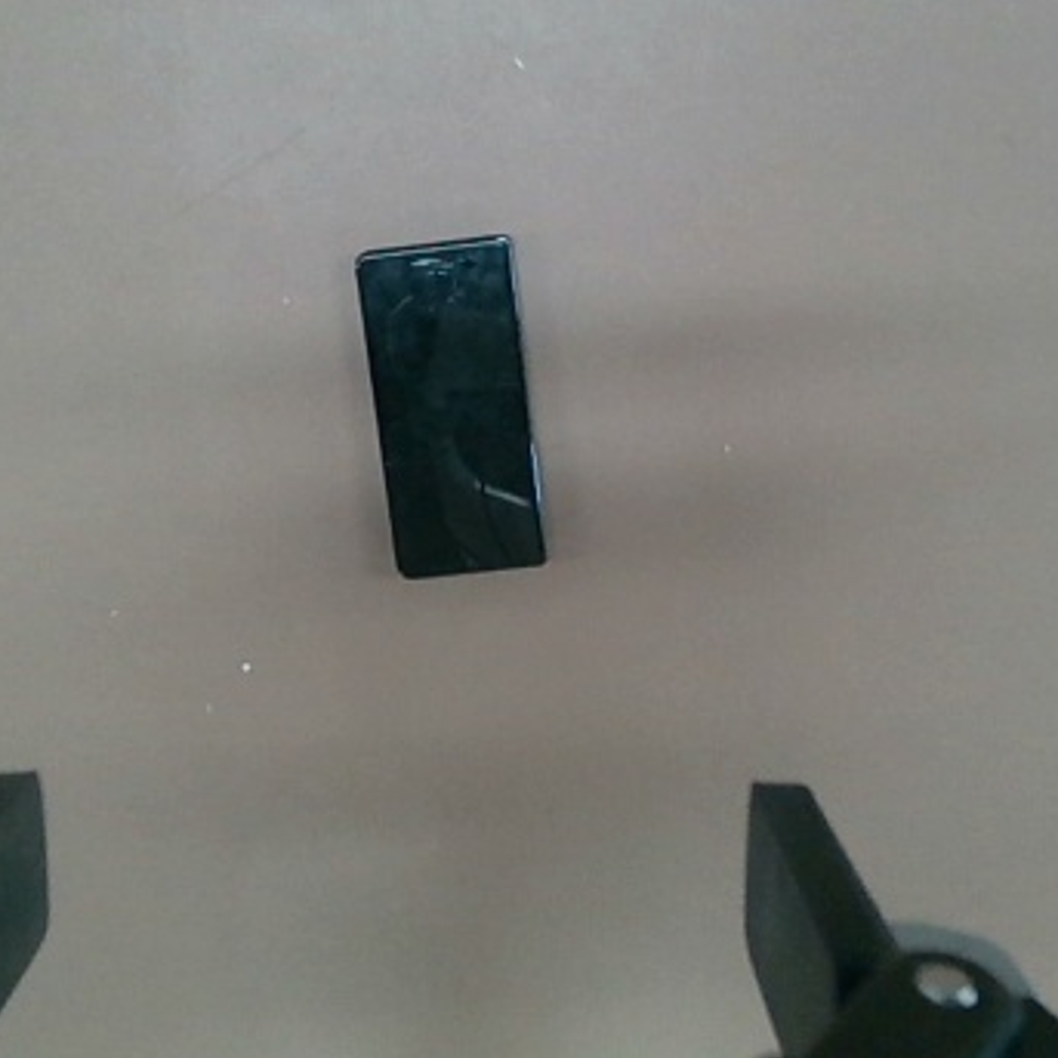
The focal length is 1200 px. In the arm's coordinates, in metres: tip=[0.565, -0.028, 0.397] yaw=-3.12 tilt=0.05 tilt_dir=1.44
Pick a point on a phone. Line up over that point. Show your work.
Phone: pixel (448, 405)
Going straight down, the gripper lands at: (460, 368)
Gap right in the picture ≈ -0.005 m
Gap up in the picture ≈ -0.018 m
Picture right, in the arm's axes = (cos(yaw), sin(yaw)) = (cos(-3.12), sin(-3.12)) = (-1.000, -0.022)
Picture up, in the arm's axes = (-sin(yaw), cos(yaw)) = (0.022, -1.000)
Move = gap right × picture right + gap up × picture up = -0.005 × (-1.000, -0.022) + (-0.018) × (0.022, -1.000) = (0.005, 0.018) m
Target = tip + move = (0.565, -0.028) + (0.005, 0.018) = (0.570, -0.010) m
Length of the move = √(0.005² + 0.018²) = 0.019 m
Lined up already (within 0.02 m)? 0.019 < 0.02, so yes
